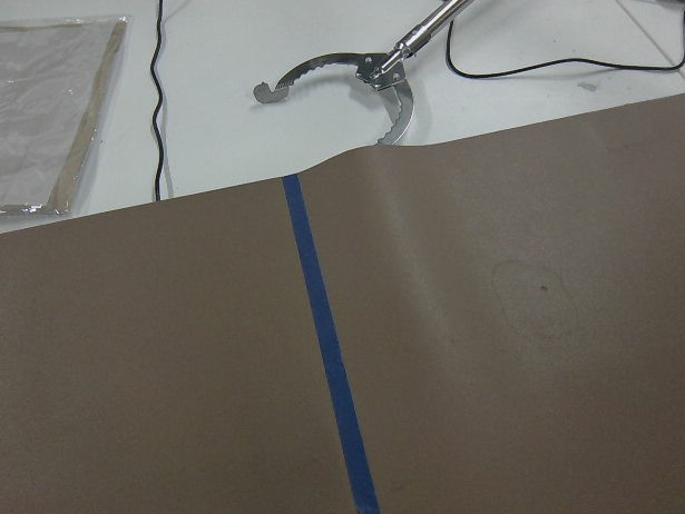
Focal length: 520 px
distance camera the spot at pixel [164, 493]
Approximately 238 millimeters.

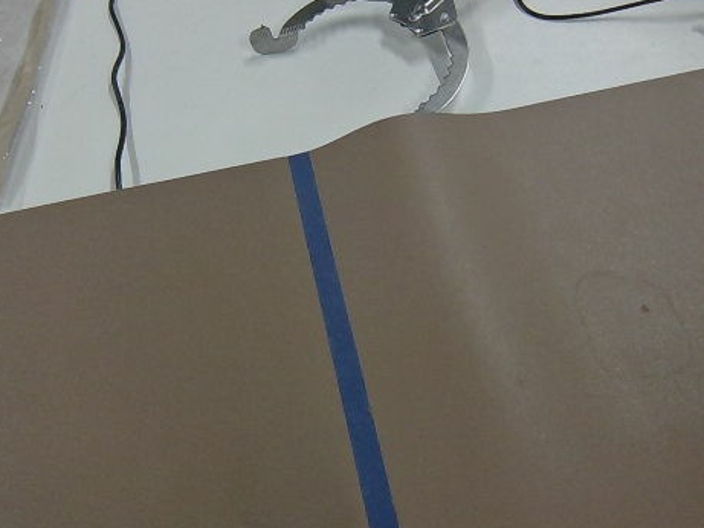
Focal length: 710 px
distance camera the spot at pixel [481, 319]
Approximately 283 millimeters.

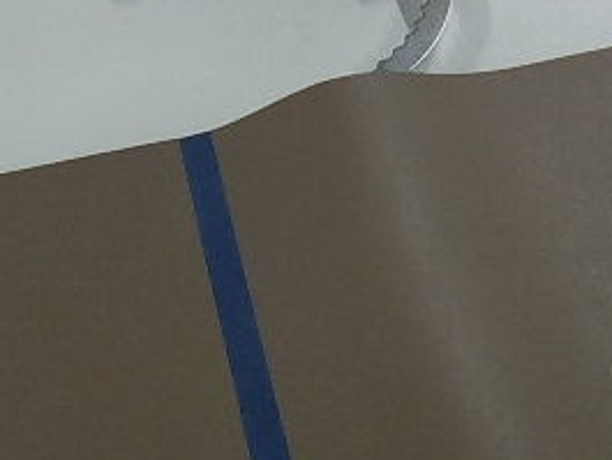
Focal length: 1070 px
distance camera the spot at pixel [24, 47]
Approximately 510 millimeters.

